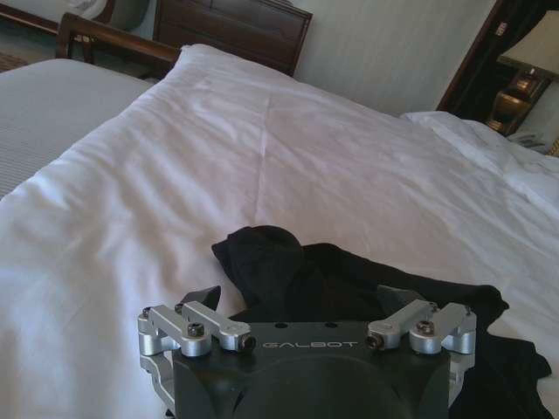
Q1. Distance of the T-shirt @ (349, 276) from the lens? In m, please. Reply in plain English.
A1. 0.408 meters or so.

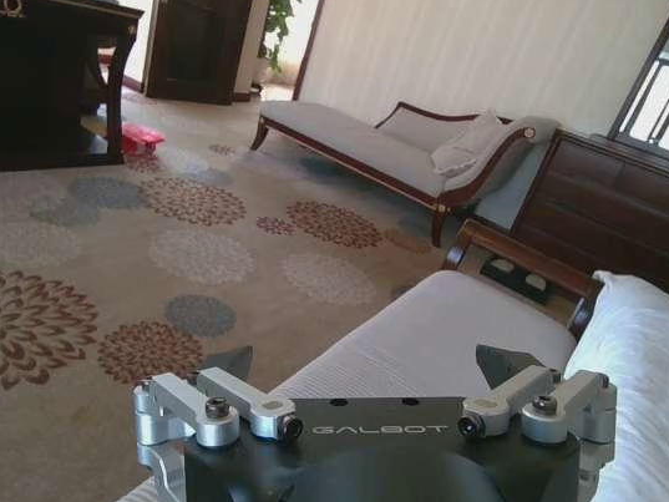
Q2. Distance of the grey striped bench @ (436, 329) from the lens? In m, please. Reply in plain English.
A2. 1.223 meters or so.

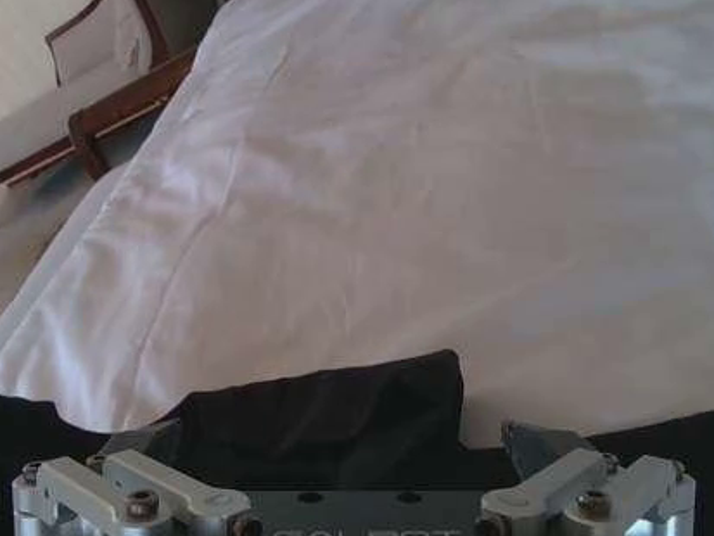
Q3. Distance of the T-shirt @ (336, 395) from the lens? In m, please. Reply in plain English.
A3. 0.344 meters or so.

